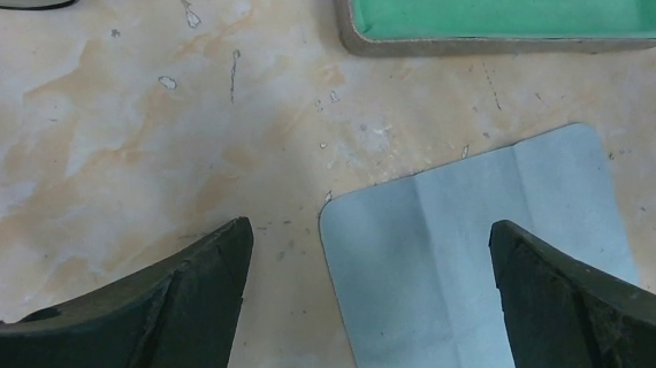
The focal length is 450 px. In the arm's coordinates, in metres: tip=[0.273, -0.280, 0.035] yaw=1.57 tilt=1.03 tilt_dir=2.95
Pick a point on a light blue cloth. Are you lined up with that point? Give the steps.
Light blue cloth: pixel (404, 242)
Spot straight below the gripper: (356, 232)
Offset right in the picture ≈ 0.019 m
Offset up in the picture ≈ -0.004 m
Picture right, in the arm's axes = (cos(yaw), sin(yaw)) = (cos(1.57), sin(1.57)) = (0.001, 1.000)
Picture up, in the arm's axes = (-sin(yaw), cos(yaw)) = (-1.000, 0.001)
Move = offset right × picture right + offset up × picture up = 0.019 × (0.001, 1.000) + (-0.004) × (-1.000, 0.001) = (0.004, 0.019) m
New position = tip + move = (0.273, -0.280) + (0.004, 0.019) = (0.277, -0.261) m
Length of the move = √(0.004² + 0.019²) = 0.019 m
Lined up (within 0.02 m)? 0.019 < 0.02, so yes
